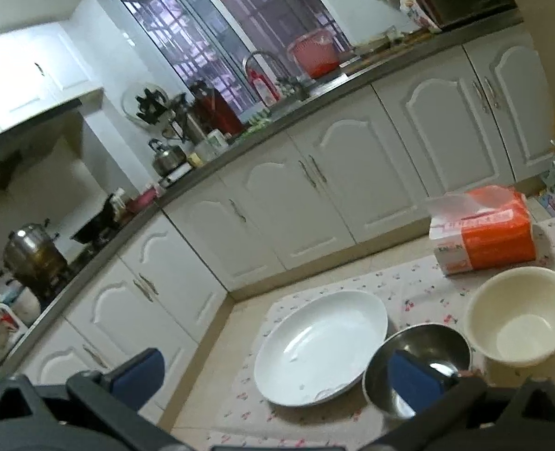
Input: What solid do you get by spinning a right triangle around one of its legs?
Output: a cone
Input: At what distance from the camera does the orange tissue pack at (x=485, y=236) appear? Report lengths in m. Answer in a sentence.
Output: From the look of it, the orange tissue pack at (x=485, y=236) is 0.33 m from the camera.
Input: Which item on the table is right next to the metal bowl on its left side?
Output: The white oval plate is next to the metal bowl on its left.
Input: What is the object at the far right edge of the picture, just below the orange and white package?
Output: a cream bowl
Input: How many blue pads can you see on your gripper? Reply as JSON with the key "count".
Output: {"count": 2}
